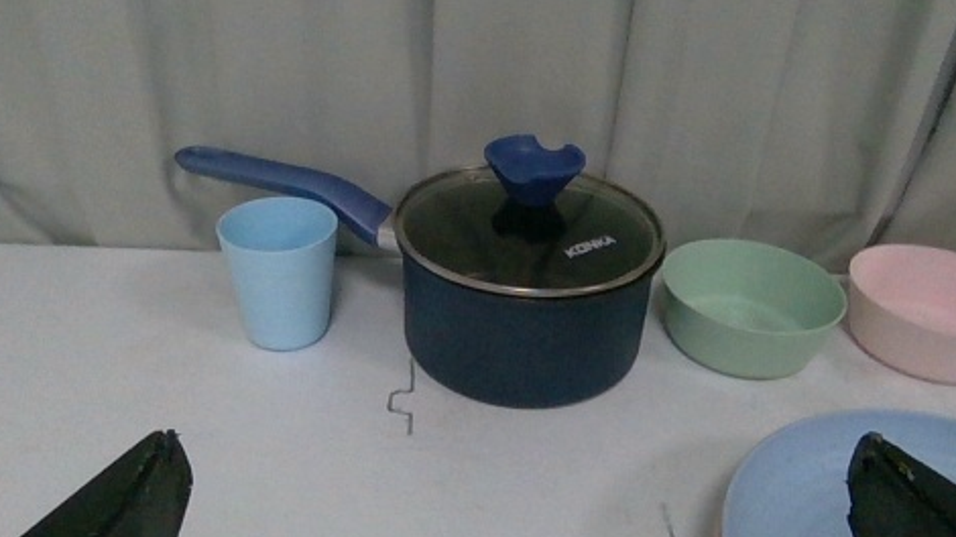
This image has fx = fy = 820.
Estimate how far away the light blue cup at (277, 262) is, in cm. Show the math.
Physical size ≈ 10.3 cm
Endpoints: (277, 198), (277, 348)
Size in the image = 348 − 198 = 150 px
Distance from the camera = focal length × physical size / size in the image = 820 × 10.3 / 150 = 56.3 cm
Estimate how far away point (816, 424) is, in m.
0.433
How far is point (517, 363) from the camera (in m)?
0.480
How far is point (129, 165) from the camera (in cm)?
60.0
